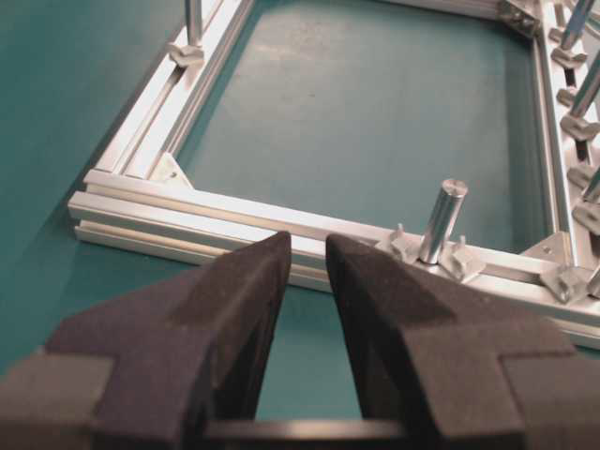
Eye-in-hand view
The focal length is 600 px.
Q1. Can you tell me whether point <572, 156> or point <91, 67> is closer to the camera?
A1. Point <572, 156> is in front.

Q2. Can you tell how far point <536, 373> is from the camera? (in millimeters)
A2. Roughly 69 mm from the viewpoint.

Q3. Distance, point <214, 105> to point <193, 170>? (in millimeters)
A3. About 69 mm apart.

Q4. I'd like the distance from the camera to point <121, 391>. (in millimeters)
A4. 67 mm.

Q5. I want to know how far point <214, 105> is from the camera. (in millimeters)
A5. Looks like 434 mm.

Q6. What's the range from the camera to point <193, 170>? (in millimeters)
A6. 388 mm or so.

